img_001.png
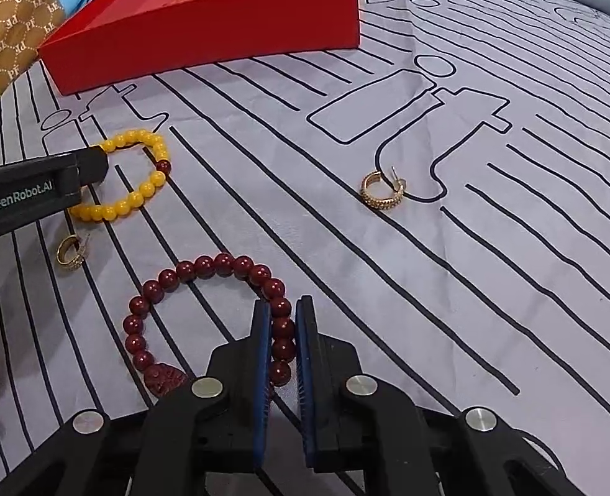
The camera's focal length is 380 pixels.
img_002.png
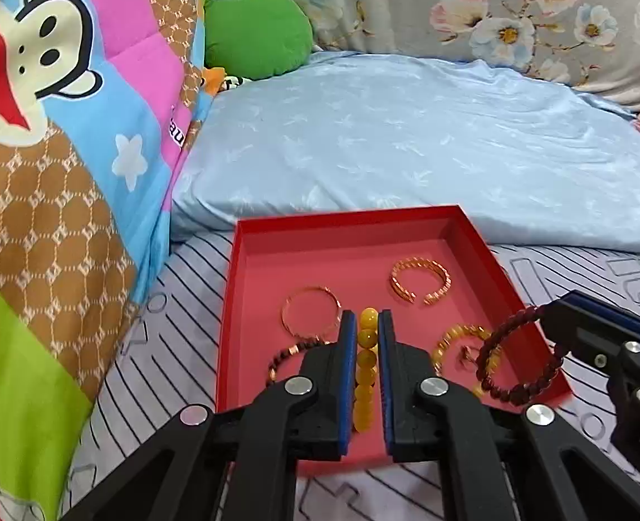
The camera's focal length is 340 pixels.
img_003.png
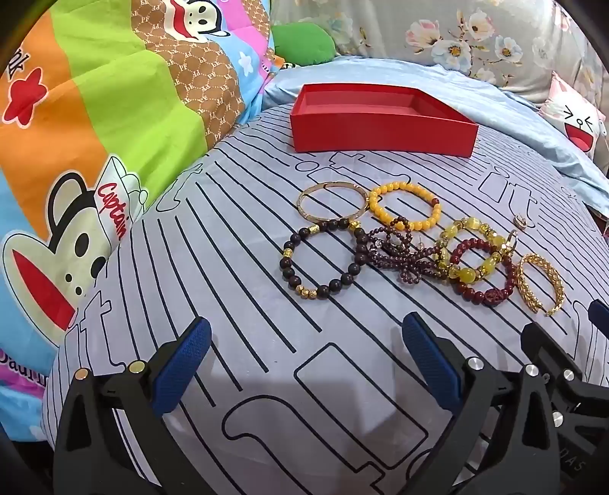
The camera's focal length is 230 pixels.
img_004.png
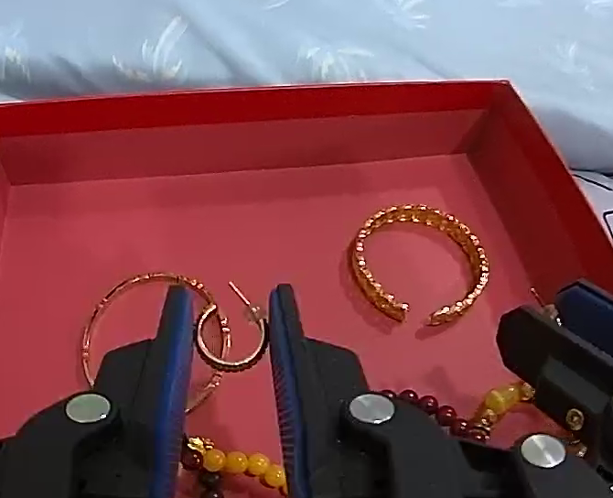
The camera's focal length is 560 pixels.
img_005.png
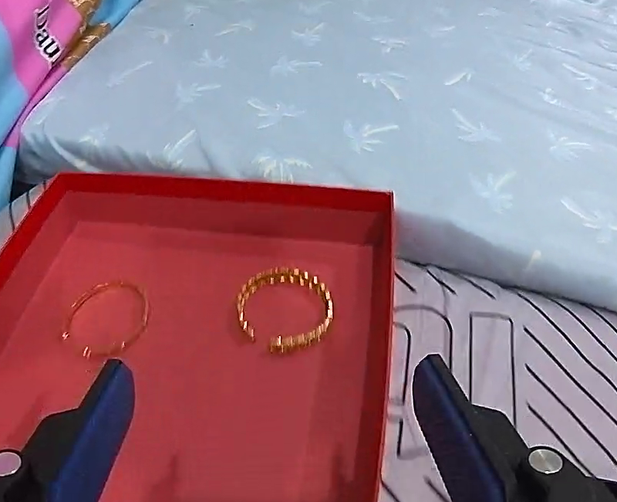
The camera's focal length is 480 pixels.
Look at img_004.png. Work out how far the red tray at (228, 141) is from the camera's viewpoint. 23.9 centimeters
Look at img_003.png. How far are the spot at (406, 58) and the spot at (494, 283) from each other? 125.5 centimeters
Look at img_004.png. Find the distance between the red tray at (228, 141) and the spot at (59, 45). 9.9 centimeters
